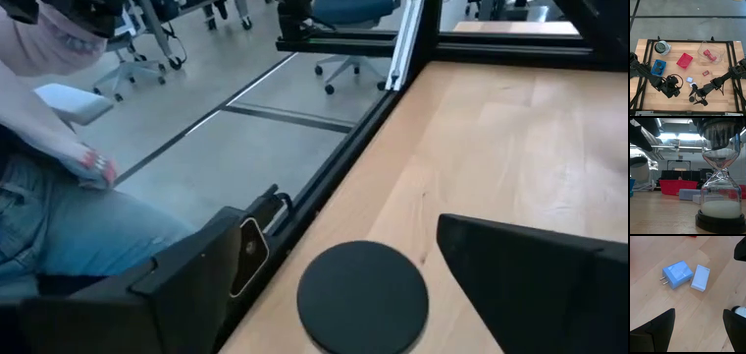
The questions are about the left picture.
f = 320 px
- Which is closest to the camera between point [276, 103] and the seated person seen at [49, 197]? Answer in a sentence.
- In this photo, of point [276, 103] and the seated person seen at [49, 197], the one closer to the camera is the seated person seen at [49, 197].
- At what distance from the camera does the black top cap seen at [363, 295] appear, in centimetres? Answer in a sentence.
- Measured from the camera, the black top cap seen at [363, 295] is 11.1 centimetres away.
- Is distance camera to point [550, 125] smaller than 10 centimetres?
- No.
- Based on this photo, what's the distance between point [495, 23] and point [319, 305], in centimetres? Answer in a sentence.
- Between point [495, 23] and point [319, 305], the distance is 63.7 centimetres.
